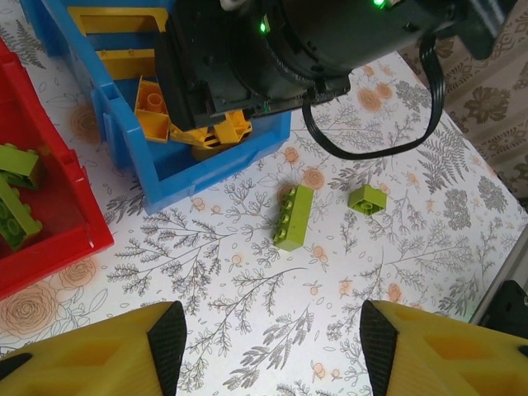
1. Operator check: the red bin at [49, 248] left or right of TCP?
left
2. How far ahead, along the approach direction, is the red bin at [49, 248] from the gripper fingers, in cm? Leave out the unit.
12.1
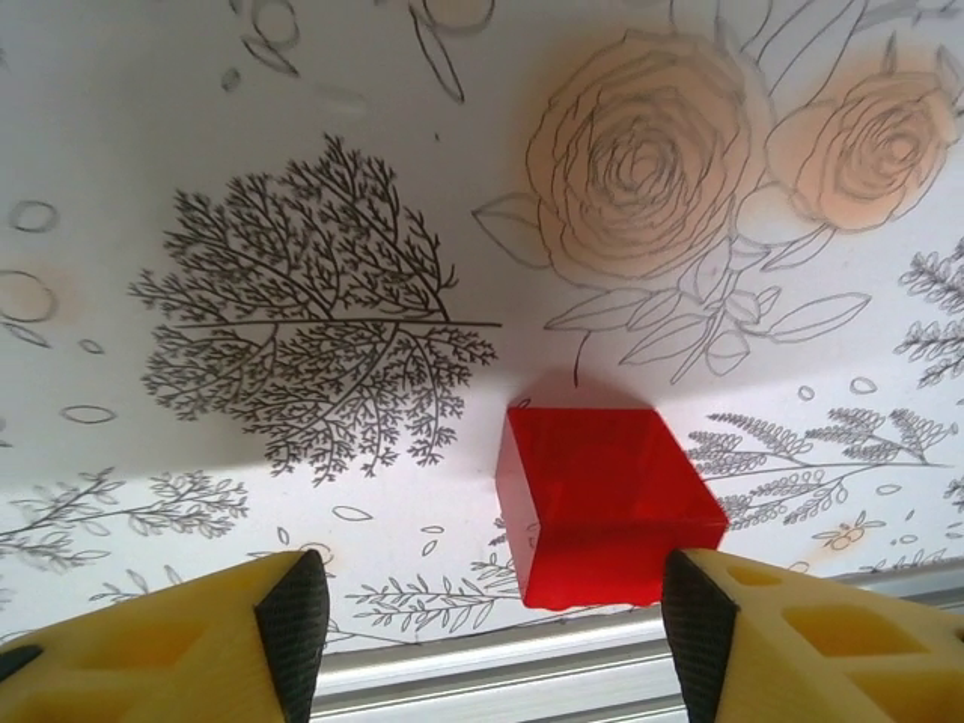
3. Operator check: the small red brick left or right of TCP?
right
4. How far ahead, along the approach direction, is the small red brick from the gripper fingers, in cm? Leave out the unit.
0.7
